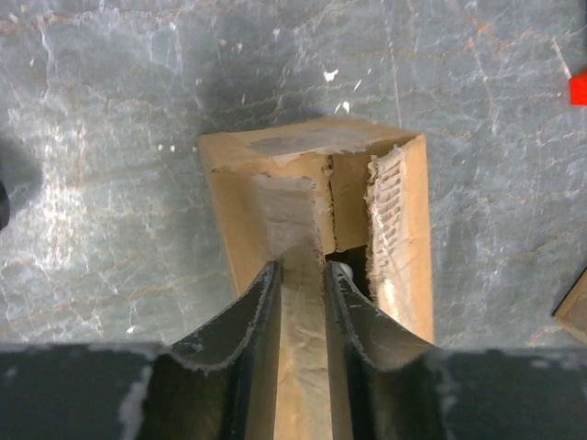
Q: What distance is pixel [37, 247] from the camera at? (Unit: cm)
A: Somewhere near 25 cm.
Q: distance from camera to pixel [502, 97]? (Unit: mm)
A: About 329 mm.
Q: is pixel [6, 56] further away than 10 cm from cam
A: Yes.
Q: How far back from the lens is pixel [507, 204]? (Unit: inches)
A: 14 in or so.
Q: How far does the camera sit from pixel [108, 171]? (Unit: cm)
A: The camera is 25 cm from pixel [108, 171].
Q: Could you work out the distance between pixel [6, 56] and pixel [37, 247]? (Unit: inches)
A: My estimate is 4 in.
